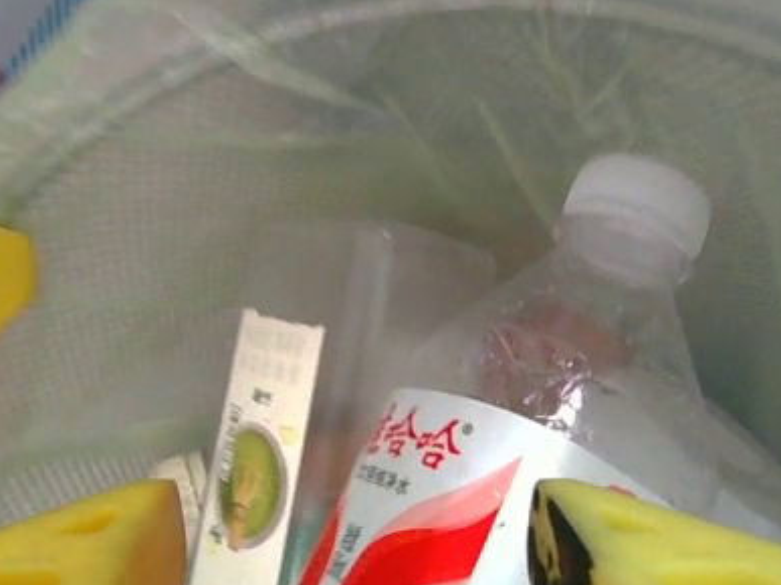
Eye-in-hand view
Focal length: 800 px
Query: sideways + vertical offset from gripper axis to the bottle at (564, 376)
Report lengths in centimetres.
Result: 4.1 to the right; 2.2 down
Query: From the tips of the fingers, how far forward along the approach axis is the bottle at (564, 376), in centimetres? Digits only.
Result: 5.7
